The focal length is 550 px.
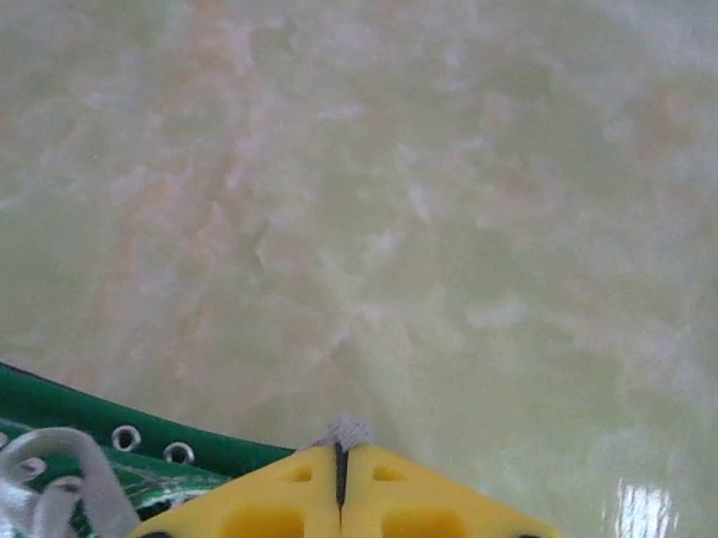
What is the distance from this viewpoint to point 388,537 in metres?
0.070

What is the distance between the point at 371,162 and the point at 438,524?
0.718ft

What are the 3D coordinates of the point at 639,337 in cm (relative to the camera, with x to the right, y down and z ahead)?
(11.2, 2.8, 22.2)

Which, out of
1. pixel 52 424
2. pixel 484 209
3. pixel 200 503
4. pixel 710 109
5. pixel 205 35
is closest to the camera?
pixel 200 503

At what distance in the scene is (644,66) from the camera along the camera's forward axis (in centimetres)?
32.5

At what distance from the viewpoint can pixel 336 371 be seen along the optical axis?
208 mm

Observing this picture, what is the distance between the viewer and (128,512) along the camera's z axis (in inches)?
4.84

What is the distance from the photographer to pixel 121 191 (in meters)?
0.255

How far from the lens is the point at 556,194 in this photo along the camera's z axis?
265 mm

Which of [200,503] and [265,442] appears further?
[265,442]

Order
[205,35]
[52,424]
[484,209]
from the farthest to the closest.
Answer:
[205,35] > [484,209] > [52,424]

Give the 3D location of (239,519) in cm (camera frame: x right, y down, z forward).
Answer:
(-1.6, 3.2, 7.0)

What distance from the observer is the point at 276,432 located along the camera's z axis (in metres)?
0.194

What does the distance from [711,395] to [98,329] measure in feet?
0.779

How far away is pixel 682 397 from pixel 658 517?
47mm

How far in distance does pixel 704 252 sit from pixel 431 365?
0.452ft

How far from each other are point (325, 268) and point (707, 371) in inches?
6.11

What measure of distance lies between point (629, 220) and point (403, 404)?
141mm

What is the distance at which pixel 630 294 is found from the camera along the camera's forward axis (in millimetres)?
233

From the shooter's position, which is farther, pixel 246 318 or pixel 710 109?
pixel 710 109

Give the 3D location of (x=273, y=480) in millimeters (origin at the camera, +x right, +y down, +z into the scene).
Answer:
(-12, 30, 76)

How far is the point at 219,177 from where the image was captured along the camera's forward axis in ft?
0.863
